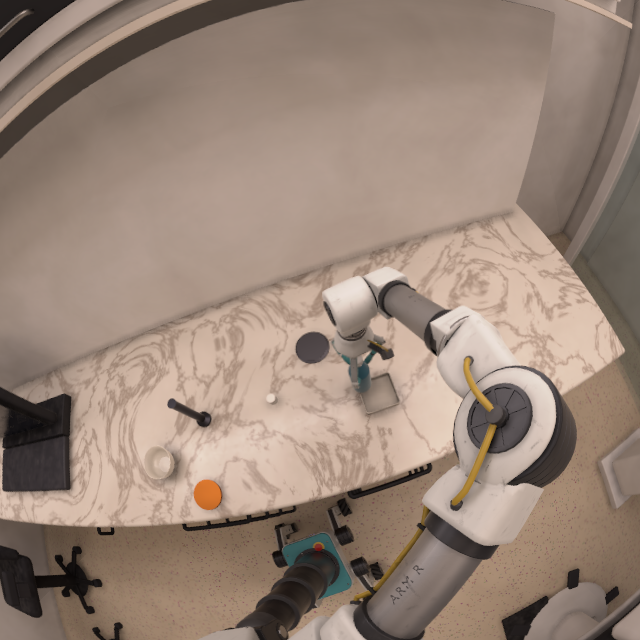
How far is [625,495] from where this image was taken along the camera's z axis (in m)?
1.005

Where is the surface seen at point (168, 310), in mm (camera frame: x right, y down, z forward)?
(-573, -36, 1092)

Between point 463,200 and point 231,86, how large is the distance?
0.877 metres

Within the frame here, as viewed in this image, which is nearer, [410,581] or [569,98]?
[410,581]

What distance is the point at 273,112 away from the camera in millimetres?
626

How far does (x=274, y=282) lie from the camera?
114.0 centimetres

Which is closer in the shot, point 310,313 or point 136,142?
point 136,142

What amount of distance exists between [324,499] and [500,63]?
2.020m

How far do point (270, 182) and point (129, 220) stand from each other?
16.33 inches

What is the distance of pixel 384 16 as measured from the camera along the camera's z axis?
1.509 feet

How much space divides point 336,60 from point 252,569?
220.5cm

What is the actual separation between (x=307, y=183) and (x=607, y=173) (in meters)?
1.812

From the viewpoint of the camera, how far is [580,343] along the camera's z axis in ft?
2.649

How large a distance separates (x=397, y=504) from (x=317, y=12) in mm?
1967

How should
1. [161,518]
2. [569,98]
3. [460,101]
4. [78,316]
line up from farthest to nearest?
[569,98], [78,316], [161,518], [460,101]

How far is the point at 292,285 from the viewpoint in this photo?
1.128 m

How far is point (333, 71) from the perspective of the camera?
56.8 centimetres

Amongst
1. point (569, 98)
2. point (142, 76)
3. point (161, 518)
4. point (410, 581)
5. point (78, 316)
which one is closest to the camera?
point (410, 581)

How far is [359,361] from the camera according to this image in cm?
72.1

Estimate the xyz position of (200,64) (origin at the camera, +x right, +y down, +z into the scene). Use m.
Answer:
(-0.254, -0.543, 0.476)

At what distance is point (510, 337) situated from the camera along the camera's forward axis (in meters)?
0.878

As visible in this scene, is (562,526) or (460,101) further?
(562,526)

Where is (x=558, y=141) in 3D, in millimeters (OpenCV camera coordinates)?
(1464, -1096, 1308)
